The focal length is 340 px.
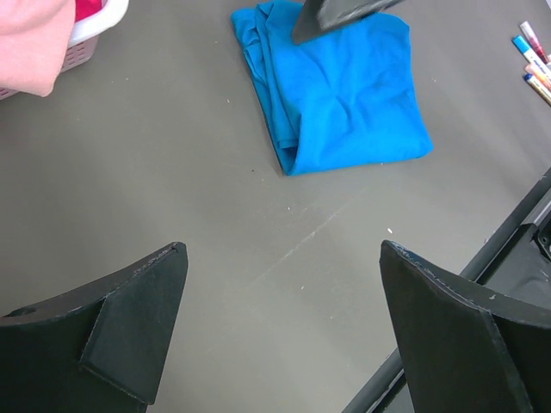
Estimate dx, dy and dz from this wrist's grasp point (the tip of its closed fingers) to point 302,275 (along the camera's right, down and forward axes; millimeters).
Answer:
(26, 61, 246)

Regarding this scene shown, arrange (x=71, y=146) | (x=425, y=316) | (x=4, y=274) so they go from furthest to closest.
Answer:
(x=71, y=146) > (x=4, y=274) > (x=425, y=316)

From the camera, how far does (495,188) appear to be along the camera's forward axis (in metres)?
0.520

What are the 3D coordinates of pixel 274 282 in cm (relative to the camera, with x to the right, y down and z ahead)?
(-0.7, 8.6, 38.2)

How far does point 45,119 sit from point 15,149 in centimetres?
3.9

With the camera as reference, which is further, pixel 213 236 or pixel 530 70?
pixel 530 70

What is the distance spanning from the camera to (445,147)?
0.494m

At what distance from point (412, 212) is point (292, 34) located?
0.275m

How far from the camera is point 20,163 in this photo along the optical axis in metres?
0.314

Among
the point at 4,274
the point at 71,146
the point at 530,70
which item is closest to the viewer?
the point at 4,274

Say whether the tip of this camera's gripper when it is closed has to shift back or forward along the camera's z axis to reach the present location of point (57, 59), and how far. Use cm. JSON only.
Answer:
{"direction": "forward", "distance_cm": 8.6}

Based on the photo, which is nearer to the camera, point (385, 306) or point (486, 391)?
point (486, 391)

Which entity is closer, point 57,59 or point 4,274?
point 57,59

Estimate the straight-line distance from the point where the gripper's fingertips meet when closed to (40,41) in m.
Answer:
0.222

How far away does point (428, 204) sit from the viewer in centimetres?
47.0

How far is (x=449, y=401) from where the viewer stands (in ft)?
0.284

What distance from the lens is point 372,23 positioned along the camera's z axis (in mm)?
441

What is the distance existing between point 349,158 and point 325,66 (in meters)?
0.114

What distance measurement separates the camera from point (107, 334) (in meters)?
0.084

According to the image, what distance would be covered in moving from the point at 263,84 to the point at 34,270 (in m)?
0.302

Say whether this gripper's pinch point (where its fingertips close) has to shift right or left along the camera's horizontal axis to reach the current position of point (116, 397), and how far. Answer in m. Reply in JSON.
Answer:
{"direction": "left", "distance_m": 0.045}

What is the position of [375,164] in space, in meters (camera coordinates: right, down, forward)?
(0.128, -0.056, 0.448)

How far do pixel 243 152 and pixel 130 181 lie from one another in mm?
125

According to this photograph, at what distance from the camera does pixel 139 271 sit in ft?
0.347

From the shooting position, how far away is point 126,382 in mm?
94

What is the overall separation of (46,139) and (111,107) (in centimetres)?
6.8

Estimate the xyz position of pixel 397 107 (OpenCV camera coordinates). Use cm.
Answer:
(15.5, -13.2, 44.2)
